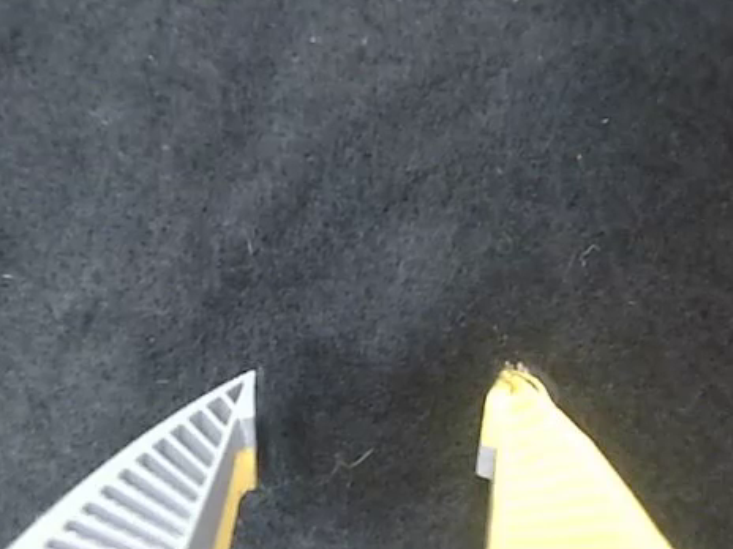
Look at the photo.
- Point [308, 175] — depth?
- 5.1 inches from the camera.
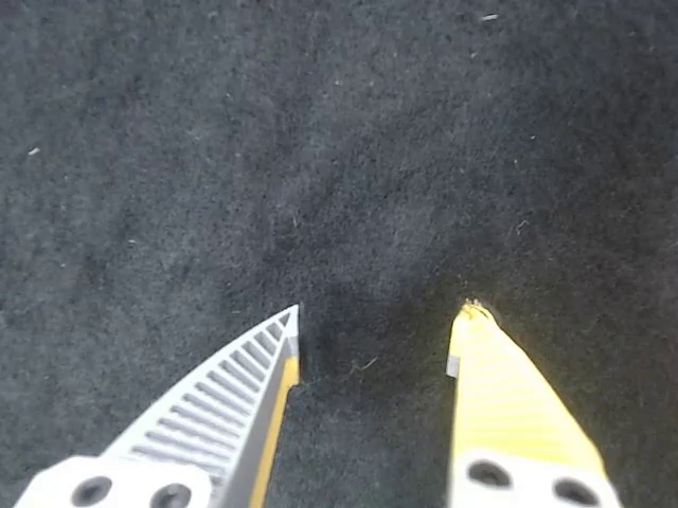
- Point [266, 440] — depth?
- 3.8 inches from the camera.
